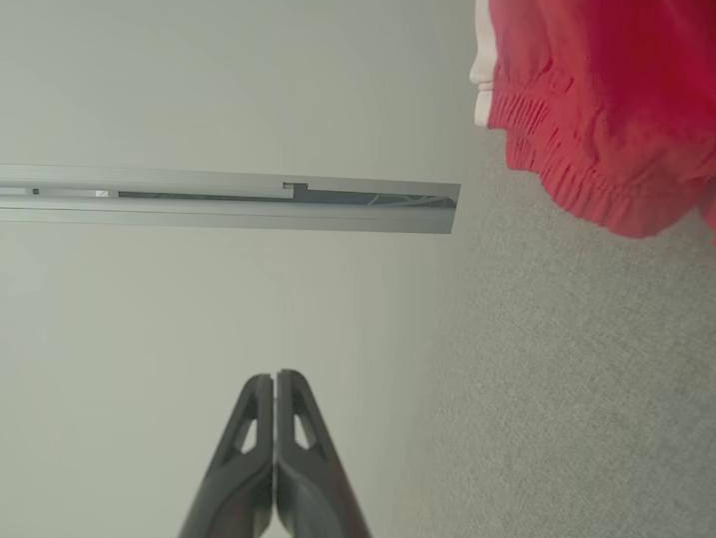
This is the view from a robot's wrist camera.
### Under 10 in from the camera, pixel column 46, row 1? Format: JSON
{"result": false}

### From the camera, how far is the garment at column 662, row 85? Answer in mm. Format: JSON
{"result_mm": 150}

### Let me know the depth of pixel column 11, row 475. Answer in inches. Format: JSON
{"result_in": 30.7}

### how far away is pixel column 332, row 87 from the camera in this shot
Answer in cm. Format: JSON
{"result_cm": 68.9}

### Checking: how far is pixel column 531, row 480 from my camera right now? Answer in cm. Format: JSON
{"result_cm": 26.2}

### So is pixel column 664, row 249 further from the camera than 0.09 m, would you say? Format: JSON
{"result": true}

